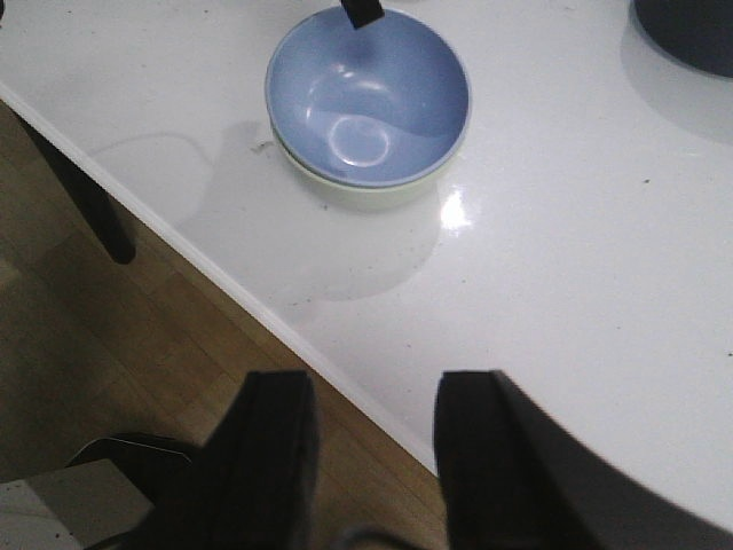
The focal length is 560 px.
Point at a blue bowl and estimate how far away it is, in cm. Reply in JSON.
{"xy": [368, 103], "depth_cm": 42.5}
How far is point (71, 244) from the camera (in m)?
1.24
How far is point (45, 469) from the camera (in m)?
1.03
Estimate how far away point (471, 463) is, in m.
0.09
